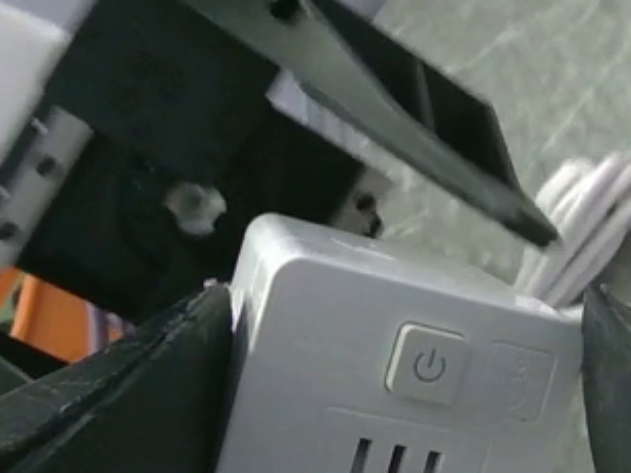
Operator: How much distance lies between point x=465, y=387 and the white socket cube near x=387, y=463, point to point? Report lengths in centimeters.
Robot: 1.7 centimeters
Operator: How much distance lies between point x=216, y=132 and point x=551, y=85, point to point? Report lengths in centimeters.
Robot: 29.8 centimeters
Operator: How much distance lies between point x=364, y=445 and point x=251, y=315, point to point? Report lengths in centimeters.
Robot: 2.8 centimeters
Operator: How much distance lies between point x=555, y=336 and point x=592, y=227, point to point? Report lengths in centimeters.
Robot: 23.3 centimeters
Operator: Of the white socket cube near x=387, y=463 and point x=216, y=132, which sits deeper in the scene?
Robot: Point x=216, y=132
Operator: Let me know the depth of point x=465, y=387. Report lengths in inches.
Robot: 5.2 inches
